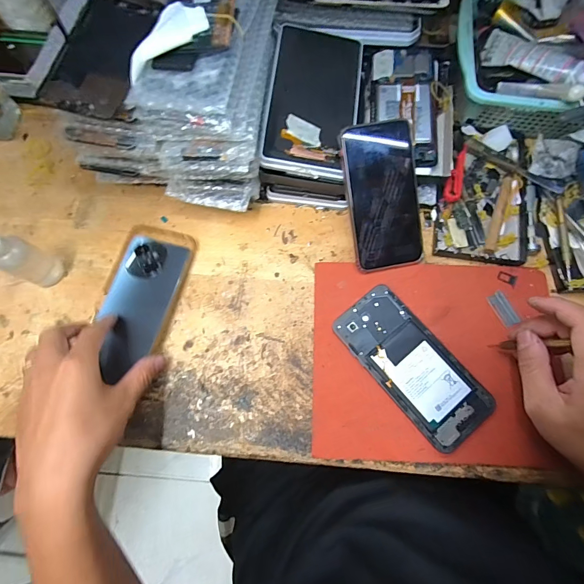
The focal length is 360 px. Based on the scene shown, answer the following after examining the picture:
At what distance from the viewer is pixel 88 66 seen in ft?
1.021

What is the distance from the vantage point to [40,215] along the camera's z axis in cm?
42.7

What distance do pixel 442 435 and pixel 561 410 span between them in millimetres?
104

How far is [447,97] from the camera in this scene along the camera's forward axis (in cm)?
41.4

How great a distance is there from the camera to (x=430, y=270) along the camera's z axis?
1.314 ft

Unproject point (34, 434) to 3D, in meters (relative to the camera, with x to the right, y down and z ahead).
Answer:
(-0.193, 0.107, 0.269)

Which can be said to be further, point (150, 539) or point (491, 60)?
point (150, 539)

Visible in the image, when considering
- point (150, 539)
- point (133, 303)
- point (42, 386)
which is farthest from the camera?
point (150, 539)

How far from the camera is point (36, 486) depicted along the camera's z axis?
252 millimetres

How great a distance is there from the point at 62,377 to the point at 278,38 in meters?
0.407

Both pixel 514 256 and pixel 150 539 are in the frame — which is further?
pixel 150 539

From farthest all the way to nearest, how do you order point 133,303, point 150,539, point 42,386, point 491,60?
1. point 150,539
2. point 491,60
3. point 133,303
4. point 42,386

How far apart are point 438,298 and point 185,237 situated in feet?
0.954

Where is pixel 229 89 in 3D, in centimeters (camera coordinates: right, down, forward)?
(-5.3, -17.2, 30.4)

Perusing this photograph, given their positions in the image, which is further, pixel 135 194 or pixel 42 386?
pixel 135 194

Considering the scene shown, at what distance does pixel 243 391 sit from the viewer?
0.369 metres

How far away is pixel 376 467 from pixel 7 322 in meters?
0.415

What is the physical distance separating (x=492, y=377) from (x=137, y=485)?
98.0 centimetres

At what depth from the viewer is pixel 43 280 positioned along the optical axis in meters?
0.401

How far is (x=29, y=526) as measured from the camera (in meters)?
0.249

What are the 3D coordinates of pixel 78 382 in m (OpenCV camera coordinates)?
(-0.173, 0.073, 0.290)

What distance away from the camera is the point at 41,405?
279mm

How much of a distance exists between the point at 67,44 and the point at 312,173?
246 millimetres
